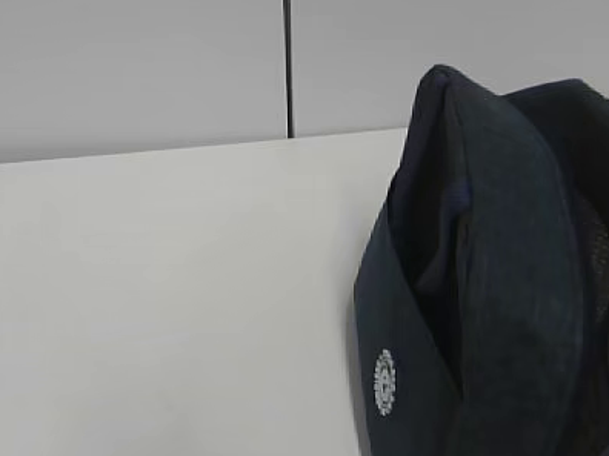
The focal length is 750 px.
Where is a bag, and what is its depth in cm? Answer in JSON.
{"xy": [535, 294], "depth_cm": 29.5}
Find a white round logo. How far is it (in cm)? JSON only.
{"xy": [385, 375], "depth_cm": 39.8}
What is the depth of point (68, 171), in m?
0.713
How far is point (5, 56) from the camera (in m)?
0.654
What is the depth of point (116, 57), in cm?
66.5
